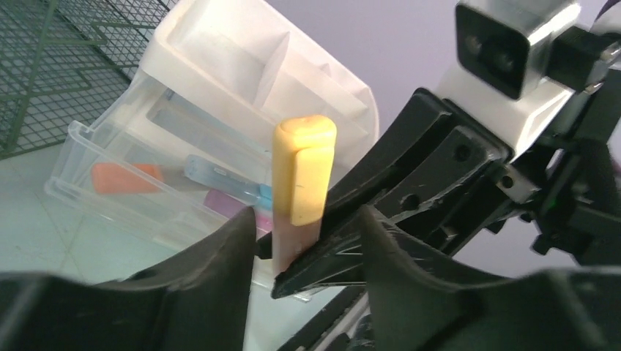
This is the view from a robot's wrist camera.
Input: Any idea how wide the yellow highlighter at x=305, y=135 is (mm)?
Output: Somewhere near 22 mm.
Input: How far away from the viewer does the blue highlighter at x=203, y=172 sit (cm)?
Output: The camera is 26.5 cm from the blue highlighter at x=203, y=172.
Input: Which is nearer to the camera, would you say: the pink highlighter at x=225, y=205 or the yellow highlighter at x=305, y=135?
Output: The yellow highlighter is nearer.
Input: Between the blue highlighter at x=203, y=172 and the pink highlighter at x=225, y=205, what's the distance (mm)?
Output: I get 35 mm.
